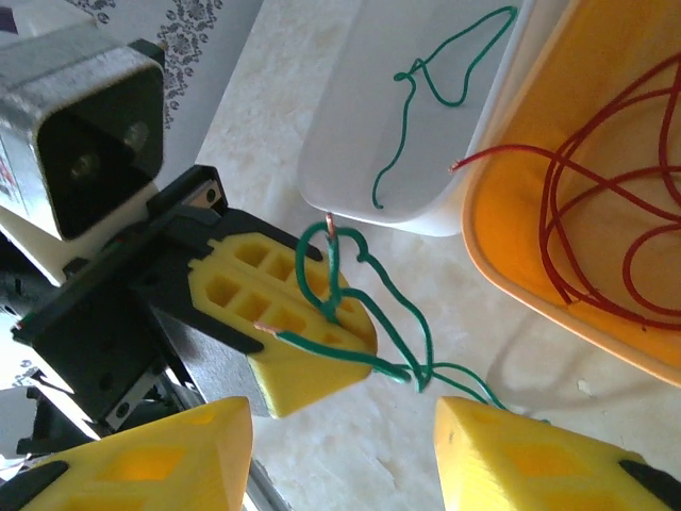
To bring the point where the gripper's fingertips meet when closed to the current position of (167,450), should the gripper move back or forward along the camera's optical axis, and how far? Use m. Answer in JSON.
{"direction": "back", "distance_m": 0.024}

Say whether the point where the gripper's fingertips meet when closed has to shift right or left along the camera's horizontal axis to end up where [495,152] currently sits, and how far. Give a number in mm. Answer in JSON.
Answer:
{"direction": "right", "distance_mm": 83}

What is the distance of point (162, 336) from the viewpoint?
0.15 meters

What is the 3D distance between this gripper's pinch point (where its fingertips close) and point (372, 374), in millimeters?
231

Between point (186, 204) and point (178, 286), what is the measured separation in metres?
0.04

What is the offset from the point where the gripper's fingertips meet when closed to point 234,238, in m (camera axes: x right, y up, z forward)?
(-0.038, 0.043, 0.054)

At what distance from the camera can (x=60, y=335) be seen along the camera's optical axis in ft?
0.39

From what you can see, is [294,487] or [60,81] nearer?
[60,81]

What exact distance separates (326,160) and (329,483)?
0.843 feet

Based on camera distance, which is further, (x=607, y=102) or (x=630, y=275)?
(x=607, y=102)

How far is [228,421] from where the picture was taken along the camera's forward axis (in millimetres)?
77

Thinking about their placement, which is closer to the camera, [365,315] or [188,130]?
[365,315]

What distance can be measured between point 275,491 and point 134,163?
0.32 meters

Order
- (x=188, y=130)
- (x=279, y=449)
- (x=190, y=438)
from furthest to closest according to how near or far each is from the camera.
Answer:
(x=188, y=130) → (x=279, y=449) → (x=190, y=438)

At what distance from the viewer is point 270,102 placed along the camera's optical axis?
545mm

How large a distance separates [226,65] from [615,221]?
26.35 inches

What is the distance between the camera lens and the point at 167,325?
0.13m

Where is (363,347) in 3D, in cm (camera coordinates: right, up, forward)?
(0.7, -2.8, 13.3)

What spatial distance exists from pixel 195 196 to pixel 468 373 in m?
0.20

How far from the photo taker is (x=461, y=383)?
0.27 metres

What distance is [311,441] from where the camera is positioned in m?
0.34

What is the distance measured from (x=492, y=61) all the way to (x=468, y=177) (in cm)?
14.3

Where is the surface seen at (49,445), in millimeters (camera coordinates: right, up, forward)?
(-258, -164, 367)

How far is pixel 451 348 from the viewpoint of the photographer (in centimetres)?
28.0

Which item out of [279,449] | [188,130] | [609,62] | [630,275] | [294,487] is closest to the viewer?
[630,275]

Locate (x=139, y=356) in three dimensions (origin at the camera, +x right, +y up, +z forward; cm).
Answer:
(-7.2, -3.5, 15.0)

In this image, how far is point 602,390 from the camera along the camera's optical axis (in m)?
0.22
